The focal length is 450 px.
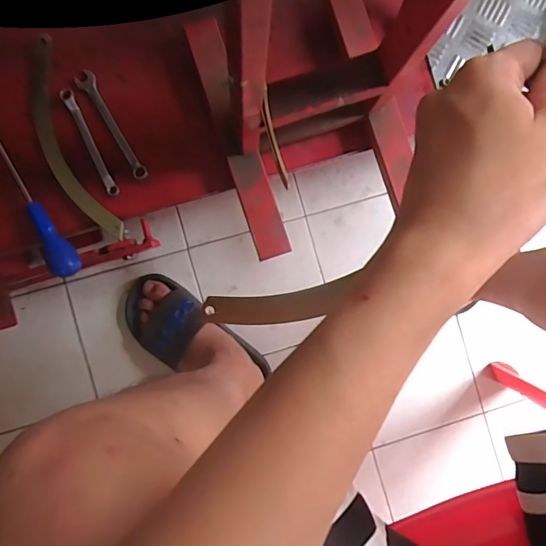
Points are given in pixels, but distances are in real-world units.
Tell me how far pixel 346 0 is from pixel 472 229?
1.550ft

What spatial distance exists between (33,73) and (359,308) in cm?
53.9

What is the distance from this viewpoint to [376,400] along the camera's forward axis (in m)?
0.168

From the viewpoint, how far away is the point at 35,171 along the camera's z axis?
52.2 cm

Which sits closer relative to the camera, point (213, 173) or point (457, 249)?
point (457, 249)

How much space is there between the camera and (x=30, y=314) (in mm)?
676

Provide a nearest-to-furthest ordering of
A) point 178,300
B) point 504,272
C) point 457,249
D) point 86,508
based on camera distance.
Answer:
1. point 457,249
2. point 86,508
3. point 504,272
4. point 178,300

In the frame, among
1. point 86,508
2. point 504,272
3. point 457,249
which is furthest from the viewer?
point 504,272

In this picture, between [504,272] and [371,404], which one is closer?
[371,404]

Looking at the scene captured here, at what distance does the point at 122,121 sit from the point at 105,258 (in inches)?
6.52

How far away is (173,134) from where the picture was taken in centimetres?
54.2

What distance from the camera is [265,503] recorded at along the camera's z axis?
0.515ft

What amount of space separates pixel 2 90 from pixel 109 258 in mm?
226

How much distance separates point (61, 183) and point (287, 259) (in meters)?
0.346

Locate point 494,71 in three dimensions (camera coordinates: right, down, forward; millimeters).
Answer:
(93, -84, 190)

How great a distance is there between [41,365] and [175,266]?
0.825 feet

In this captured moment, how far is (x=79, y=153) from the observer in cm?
52.9

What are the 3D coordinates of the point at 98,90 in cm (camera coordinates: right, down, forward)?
(-20.6, -21.5, 53.4)

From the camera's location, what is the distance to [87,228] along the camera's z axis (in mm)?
531

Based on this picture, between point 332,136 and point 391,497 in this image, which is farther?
point 391,497

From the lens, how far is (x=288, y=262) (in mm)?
729

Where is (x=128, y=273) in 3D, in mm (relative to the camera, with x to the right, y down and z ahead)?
(-220, 0, 693)

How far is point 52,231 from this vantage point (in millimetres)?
507
